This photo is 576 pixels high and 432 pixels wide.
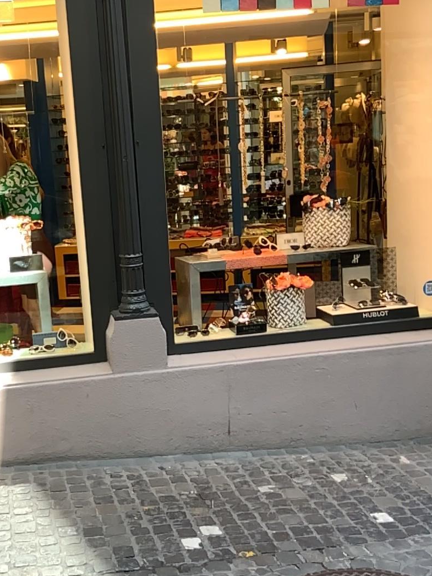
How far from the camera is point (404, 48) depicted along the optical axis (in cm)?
499

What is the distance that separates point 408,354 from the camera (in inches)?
198

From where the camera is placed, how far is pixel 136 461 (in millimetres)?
4720

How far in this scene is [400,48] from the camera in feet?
16.4

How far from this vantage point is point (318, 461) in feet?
15.6

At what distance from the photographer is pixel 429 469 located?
4.64 m

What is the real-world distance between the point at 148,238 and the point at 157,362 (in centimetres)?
67

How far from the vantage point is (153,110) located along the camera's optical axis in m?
4.68

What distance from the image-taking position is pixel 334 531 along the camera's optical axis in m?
3.92

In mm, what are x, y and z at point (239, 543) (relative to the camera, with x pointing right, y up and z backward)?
(102, -1102, -3780)

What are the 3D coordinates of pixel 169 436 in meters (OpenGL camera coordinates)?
(-0.26, -0.82, -4.82)

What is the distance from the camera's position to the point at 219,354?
488 centimetres

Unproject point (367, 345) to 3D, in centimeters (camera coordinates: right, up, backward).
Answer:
(85, -32, -499)
